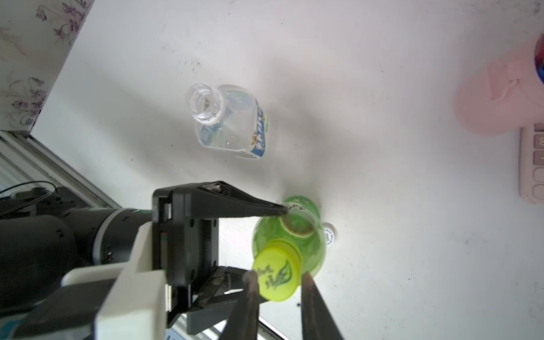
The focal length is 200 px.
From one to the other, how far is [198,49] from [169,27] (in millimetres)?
81

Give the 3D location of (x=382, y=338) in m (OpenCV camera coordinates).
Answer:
(0.171, 0.242, 0.307)

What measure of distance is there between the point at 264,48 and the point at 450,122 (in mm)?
325

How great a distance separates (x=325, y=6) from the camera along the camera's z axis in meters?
0.351

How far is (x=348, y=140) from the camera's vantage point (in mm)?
331

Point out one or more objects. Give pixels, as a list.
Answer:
- open clear bottle [229, 122]
- white cap [328, 236]

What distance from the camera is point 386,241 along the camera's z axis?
1.026 ft

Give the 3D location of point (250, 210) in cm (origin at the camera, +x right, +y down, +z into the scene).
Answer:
(-1.7, 3.0, 16.3)

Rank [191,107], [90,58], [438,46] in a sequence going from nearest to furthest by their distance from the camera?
[191,107]
[438,46]
[90,58]

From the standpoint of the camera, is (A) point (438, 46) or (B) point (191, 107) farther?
(A) point (438, 46)

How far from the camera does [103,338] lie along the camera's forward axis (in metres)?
0.077

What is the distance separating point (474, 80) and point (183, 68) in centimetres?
47.4

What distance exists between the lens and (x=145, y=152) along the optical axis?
1.322 ft

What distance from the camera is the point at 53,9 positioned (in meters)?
0.463

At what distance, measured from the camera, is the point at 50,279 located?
137 millimetres

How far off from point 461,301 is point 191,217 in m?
0.393

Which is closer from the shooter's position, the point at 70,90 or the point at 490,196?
the point at 490,196

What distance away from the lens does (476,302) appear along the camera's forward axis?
0.286 metres
